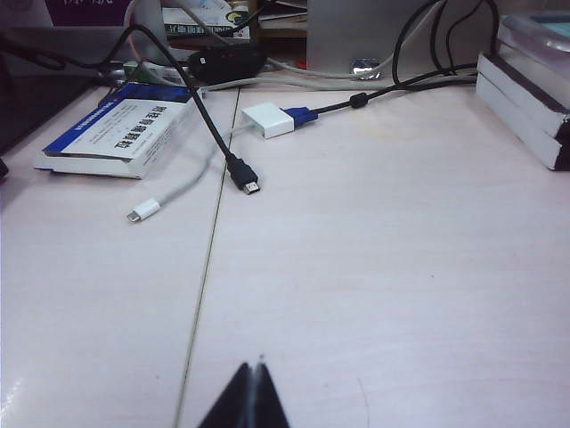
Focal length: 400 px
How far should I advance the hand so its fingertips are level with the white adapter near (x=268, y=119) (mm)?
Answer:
388
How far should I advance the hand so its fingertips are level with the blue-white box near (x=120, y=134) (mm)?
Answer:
331
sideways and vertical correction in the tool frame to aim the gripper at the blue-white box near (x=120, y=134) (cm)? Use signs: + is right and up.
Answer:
(-16.7, -4.8)
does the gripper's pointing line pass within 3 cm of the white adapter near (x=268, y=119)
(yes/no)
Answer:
no
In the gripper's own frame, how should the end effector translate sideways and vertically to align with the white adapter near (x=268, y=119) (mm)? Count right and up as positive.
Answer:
(-22, -47)
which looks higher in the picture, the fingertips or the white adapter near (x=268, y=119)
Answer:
the white adapter near (x=268, y=119)
